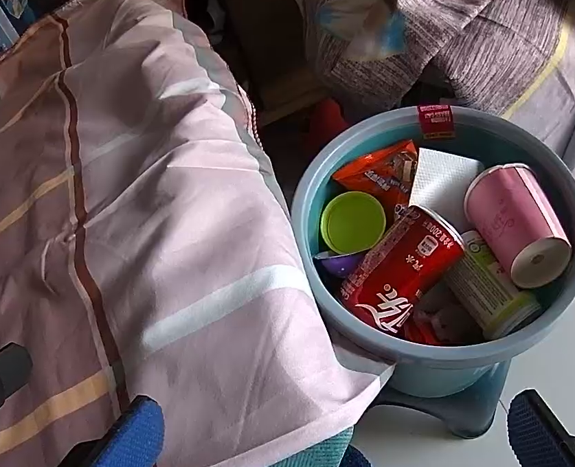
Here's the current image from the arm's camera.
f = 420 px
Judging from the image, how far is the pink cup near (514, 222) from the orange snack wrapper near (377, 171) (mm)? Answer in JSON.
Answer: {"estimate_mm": 123}
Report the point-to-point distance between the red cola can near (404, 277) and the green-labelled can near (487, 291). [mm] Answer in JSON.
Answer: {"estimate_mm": 76}
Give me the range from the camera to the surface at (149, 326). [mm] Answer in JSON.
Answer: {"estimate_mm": 222}
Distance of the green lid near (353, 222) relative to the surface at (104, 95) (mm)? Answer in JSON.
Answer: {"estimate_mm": 282}
